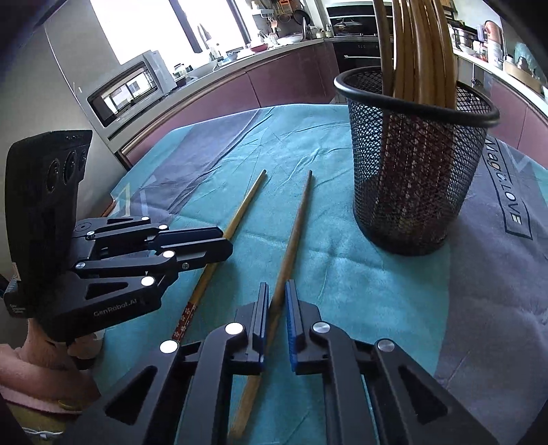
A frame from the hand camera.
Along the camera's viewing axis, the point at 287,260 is 138 millimeters out.
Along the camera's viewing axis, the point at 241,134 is 280 millimeters out.
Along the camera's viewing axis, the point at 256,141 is 253 millimeters out.
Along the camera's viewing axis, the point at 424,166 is 68 millimeters out.
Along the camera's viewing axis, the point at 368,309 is 105 millimeters out.
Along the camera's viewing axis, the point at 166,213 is 221 millimeters out.
